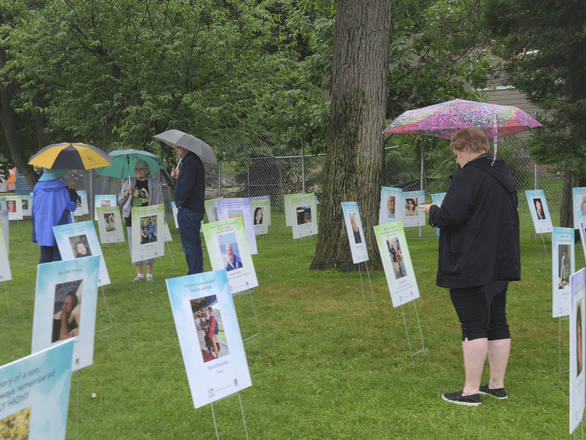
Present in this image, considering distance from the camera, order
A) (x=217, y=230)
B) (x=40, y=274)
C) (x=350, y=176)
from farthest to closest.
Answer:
(x=350, y=176) > (x=217, y=230) > (x=40, y=274)

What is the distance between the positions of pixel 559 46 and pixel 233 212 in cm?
785

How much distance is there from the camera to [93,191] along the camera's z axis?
67.9ft

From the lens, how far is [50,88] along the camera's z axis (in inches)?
609

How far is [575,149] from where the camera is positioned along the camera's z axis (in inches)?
428

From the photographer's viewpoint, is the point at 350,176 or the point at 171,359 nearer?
the point at 171,359

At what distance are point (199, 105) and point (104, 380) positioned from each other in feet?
32.1

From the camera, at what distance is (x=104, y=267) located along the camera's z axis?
6.10 m

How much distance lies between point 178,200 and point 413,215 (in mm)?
6771

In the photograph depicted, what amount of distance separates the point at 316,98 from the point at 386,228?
12.6 m

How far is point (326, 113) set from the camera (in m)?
14.8

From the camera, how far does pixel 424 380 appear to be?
431 centimetres

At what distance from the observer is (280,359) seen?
15.9 ft

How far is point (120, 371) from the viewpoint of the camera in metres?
4.52

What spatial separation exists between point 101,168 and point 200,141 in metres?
3.52

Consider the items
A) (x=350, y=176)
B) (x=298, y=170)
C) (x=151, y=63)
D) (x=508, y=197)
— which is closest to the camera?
(x=508, y=197)

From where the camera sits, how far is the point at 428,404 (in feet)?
12.6

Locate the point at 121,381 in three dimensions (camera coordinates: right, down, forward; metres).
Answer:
(-1.40, 1.32, 4.30)

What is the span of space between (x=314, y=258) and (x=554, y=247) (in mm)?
5520

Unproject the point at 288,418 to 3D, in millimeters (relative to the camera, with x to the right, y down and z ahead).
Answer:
(-33, 1374, 3648)

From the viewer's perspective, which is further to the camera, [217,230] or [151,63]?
[151,63]

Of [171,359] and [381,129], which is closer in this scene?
[171,359]

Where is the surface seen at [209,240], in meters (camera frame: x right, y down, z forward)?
(-0.78, 0.20, 4.95)
